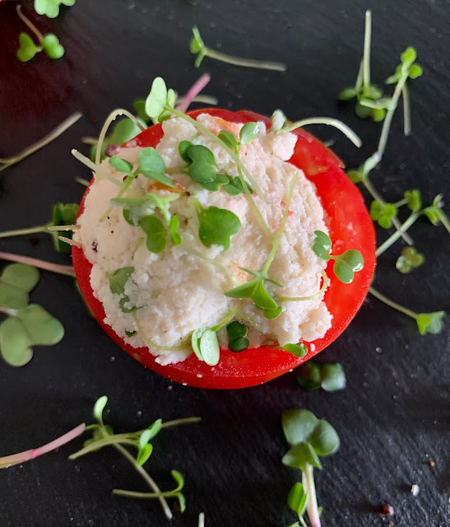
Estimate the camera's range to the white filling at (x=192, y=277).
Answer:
16.7cm from the camera.
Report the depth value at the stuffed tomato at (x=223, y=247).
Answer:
It's 16.2cm away.
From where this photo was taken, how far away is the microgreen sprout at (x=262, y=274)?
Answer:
Roughly 16.1cm.
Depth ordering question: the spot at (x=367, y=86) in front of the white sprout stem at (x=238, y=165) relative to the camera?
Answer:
no
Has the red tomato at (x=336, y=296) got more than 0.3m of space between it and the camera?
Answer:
no
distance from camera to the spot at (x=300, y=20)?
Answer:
The depth is 23.4cm.
